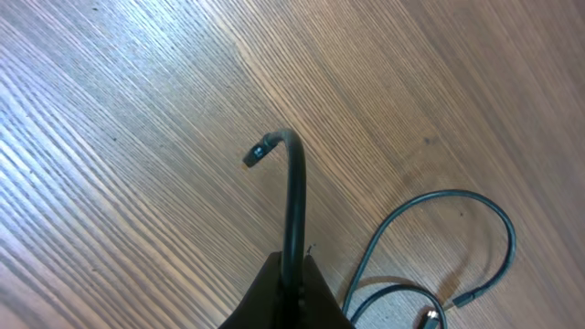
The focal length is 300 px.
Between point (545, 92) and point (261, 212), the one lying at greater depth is point (545, 92).
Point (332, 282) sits 10.4 inches from the camera.
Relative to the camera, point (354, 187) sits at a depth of 10.1 inches.
